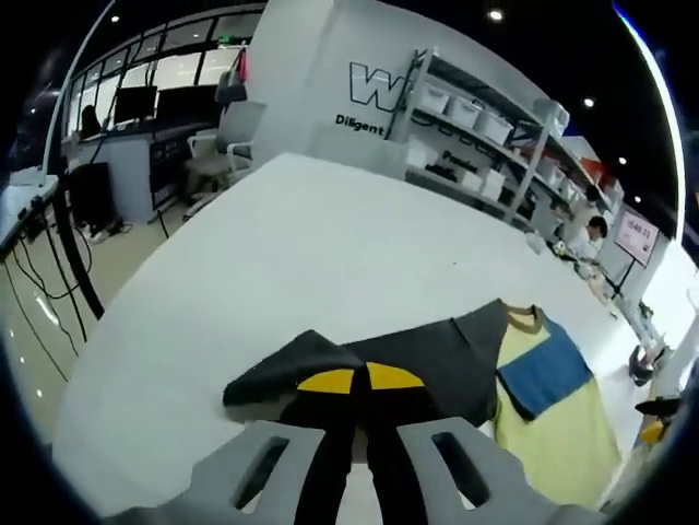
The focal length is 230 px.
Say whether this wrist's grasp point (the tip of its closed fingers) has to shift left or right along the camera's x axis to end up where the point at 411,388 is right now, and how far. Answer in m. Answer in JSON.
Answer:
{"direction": "right", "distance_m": 0.024}

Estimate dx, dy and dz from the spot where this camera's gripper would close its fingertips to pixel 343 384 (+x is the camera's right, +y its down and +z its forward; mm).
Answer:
(-2, -1, -39)

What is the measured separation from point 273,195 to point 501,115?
312.8 centimetres

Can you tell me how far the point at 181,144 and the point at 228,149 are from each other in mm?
591

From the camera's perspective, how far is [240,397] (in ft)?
0.435

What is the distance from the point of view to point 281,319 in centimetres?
21.5

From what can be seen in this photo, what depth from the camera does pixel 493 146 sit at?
5.575ft

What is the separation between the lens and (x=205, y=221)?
30.9cm

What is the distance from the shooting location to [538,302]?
411 millimetres

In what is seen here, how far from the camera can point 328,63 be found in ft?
5.718

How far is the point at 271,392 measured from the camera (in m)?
0.144

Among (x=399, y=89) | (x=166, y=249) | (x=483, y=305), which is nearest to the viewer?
(x=166, y=249)

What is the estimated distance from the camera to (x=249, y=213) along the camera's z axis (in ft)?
1.194

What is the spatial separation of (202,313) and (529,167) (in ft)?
9.250

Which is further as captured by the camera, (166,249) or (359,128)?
(359,128)

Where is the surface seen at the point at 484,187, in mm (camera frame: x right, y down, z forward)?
(1365, -781, 2076)

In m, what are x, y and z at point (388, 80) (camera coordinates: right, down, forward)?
(0.359, -1.932, 1.896)

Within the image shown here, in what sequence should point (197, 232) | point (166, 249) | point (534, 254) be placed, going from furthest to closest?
point (534, 254) → point (197, 232) → point (166, 249)

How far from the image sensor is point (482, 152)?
236.8 cm

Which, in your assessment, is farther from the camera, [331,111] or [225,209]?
[331,111]

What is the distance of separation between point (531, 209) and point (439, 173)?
2048mm

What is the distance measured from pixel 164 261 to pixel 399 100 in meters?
2.611

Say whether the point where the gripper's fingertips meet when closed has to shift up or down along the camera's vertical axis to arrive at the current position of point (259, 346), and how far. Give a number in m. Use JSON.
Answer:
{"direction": "down", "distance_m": 0.024}

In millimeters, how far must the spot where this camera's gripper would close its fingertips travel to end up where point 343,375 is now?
31

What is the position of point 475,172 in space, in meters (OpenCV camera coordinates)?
(1.538, -1.137, 2.501)

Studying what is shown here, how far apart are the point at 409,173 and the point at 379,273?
2.349 metres

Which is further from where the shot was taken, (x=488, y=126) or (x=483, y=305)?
(x=488, y=126)
